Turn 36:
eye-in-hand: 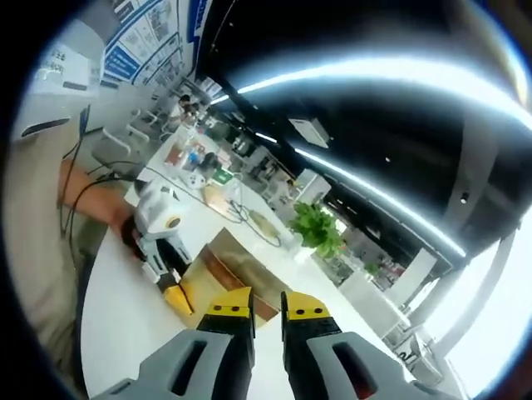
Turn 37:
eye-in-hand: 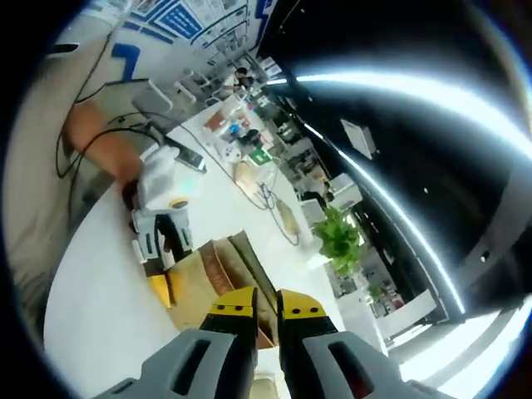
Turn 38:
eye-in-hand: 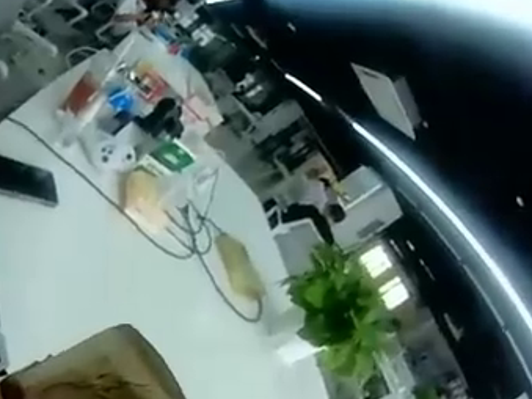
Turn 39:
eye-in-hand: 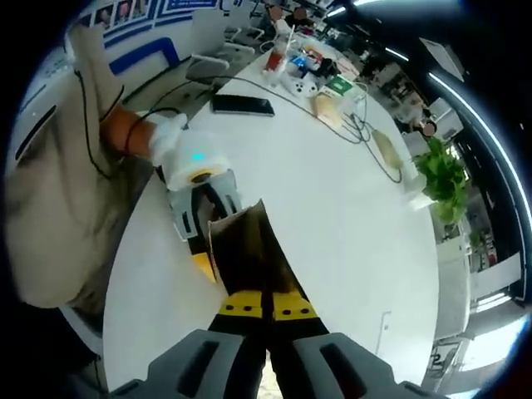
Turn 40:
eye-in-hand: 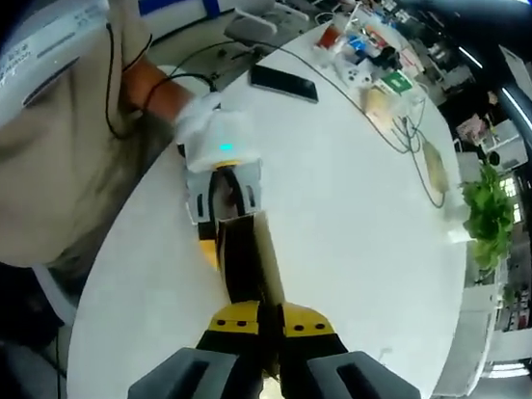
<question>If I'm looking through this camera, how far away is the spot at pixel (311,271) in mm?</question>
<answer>311 millimetres</answer>
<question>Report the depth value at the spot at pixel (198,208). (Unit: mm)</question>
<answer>233 millimetres</answer>
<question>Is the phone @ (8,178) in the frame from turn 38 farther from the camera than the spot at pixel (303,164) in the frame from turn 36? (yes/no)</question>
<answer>No</answer>
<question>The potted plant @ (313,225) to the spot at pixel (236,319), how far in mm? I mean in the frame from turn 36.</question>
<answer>834 millimetres</answer>
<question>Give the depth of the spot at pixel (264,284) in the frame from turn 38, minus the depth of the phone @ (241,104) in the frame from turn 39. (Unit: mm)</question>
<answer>701 millimetres</answer>
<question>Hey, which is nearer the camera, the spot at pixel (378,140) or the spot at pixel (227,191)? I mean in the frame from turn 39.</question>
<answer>The spot at pixel (227,191)</answer>
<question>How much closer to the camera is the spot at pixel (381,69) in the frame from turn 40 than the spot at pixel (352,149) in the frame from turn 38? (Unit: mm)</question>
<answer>5369 millimetres</answer>
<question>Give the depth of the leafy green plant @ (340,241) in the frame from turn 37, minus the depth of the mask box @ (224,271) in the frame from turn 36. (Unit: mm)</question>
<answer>582 millimetres</answer>
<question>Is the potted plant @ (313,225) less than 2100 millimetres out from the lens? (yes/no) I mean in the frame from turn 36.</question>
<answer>Yes</answer>
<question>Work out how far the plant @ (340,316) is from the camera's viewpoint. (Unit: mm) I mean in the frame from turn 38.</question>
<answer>750 millimetres</answer>
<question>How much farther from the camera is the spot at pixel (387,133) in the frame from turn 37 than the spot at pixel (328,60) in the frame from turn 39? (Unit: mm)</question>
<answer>1987 millimetres</answer>
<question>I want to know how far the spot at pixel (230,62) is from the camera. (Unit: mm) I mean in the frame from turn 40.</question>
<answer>1385 millimetres</answer>
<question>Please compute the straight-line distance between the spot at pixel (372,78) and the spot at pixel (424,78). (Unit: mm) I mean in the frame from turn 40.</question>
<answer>5737 millimetres</answer>
